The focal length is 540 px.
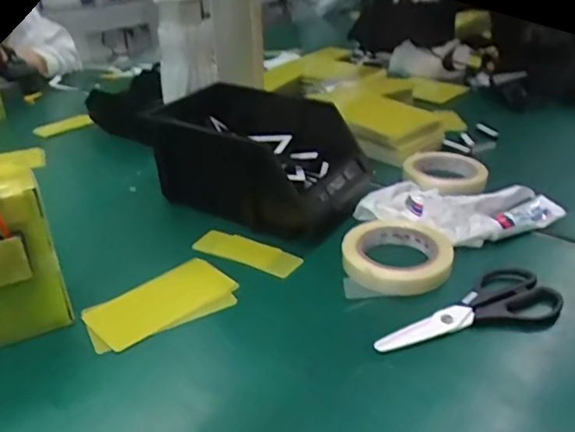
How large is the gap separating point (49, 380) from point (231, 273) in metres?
0.196

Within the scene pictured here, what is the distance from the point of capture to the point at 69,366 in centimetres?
46.5

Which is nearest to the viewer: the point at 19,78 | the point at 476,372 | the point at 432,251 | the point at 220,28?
the point at 476,372

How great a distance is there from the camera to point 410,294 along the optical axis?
1.737ft

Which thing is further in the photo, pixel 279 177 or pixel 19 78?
pixel 19 78

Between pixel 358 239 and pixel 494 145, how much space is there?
0.472 m

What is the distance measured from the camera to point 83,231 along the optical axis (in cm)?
105.0

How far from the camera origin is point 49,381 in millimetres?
455

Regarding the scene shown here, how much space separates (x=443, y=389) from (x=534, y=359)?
0.094 m

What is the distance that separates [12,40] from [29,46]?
0.110 ft

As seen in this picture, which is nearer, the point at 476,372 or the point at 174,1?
the point at 476,372

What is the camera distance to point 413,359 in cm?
44.9

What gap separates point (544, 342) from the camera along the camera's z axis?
1.553 feet

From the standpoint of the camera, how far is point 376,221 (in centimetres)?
62.7

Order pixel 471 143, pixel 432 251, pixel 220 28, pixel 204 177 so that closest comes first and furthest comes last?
pixel 432 251 → pixel 204 177 → pixel 220 28 → pixel 471 143

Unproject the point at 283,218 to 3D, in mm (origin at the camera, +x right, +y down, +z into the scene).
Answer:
(-4, 3, 605)

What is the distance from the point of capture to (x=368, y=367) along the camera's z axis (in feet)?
1.478

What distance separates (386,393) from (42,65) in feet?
3.351

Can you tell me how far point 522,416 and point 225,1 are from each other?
59.5cm

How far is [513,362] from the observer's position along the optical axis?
442 mm

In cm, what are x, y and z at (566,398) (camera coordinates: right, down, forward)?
(21.6, 14.2, 41.6)

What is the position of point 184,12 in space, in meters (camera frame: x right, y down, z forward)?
(-0.130, -0.257, 0.675)

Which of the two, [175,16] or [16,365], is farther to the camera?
[175,16]
